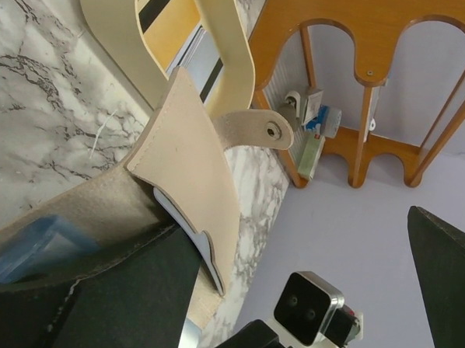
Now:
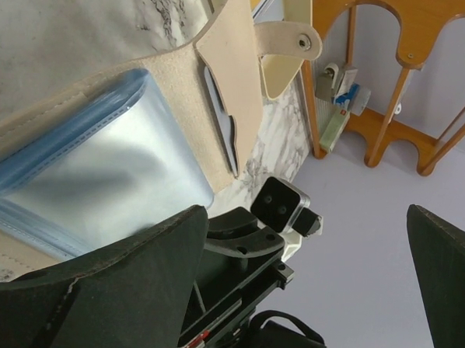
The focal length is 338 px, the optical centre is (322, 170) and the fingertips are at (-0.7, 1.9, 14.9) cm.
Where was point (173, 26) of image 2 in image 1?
[64, 96]
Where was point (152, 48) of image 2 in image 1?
[35, 128]
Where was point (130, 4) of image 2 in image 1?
out of view
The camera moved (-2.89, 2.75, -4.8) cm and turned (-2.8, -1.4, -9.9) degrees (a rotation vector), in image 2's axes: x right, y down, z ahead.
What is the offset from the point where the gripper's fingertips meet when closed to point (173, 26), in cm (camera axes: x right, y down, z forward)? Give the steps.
Match in image 1: (64, 96)
Lens distortion: small
With the camera's turn undone = (64, 96) rotated by (2.8, 1.4, 9.9) degrees = (91, 37)
Parallax in x = 91 − 173 = -82 px
Pixels from centre = 91 − 322 = -231 px
Depth = (focal length × move right − pixels from centre × move ahead) / parallax = (338 × (-2.89) − (-231) × (-4.8)) / (-82) = (-976.82 − 1108.8) / (-82) = -2085.62 / (-82) = 25.4 cm
Right of the camera = (x − centre x) × depth / focal length = (173 − 322) × 25.4 / 338 = -11.2 cm
Down from the camera = (y − centre y) × depth / focal length = (26 − 170) × 25.4 / 338 = -10.8 cm
From the fingertips = (right, down, depth) − fingertips = (-11.2, -10.8, 25.4) − (-0.7, 1.9, 14.9) = (-10.5, -12.7, 10.5) cm
Is that point where the fingertips would close? no
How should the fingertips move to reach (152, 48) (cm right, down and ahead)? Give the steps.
Match in image 1: (35, 128)
Lens distortion: small
With the camera's turn undone = (35, 128) rotated by (2.8, 1.4, 9.9) degrees = (59, 64)
Parallax in x = 59 − 152 = -93 px
Pixels from centre = 59 − 322 = -263 px
Depth = (focal length × move right − pixels from centre × move ahead) / parallax = (338 × (-2.89) − (-263) × (-4.8)) / (-93) = (-976.82 − 1262.4) / (-93) = -2239.22 / (-93) = 24.1 cm
Right of the camera ≈ -12.3 cm
Down from the camera ≈ -8.8 cm
From the fingertips = (right, down, depth) − fingertips = (-12.3, -8.8, 24.1) − (-0.7, 1.9, 14.9) = (-11.6, -10.7, 9.2) cm
Is that point where the fingertips would close? no
